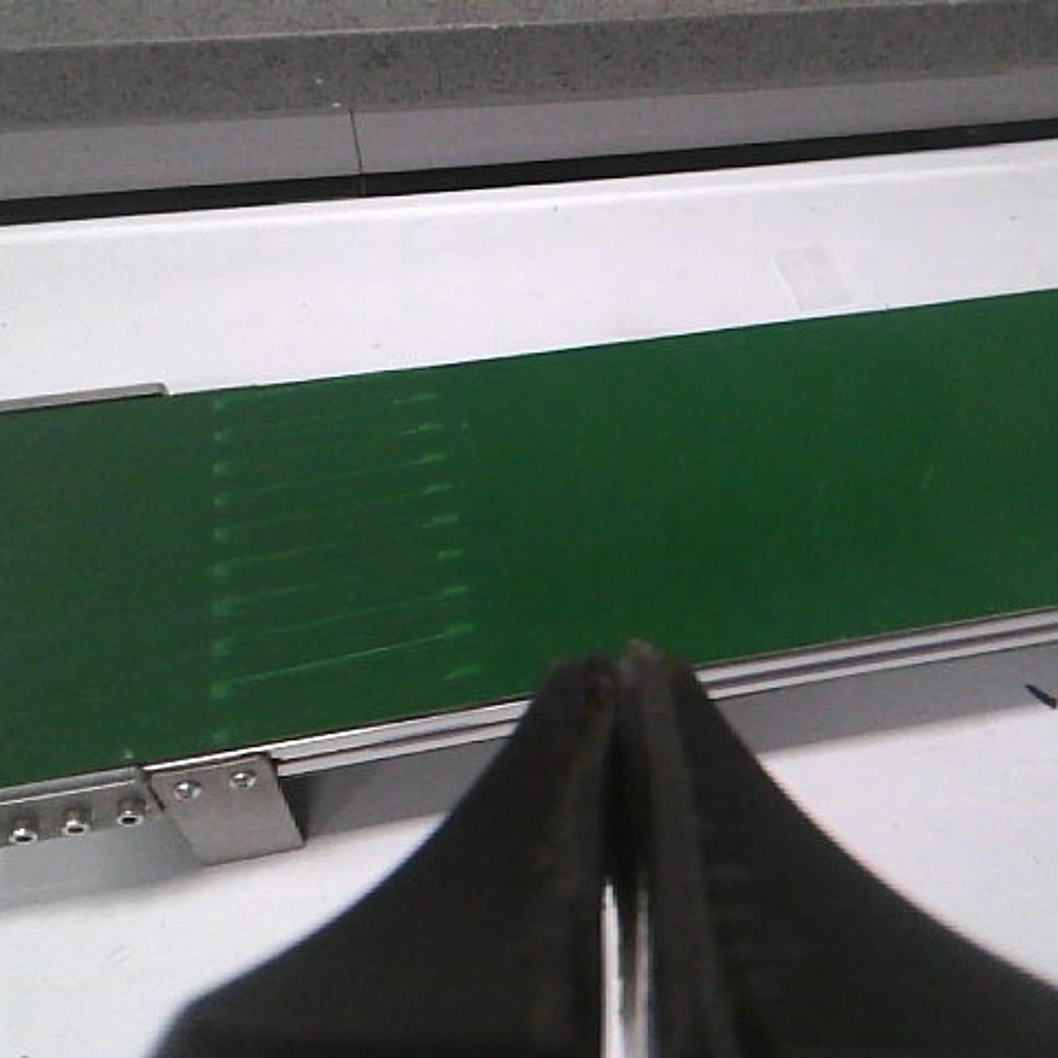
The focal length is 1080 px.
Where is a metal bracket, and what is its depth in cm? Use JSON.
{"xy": [228, 805], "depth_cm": 33.4}
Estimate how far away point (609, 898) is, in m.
0.12
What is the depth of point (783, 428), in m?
0.41
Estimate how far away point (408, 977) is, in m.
0.06
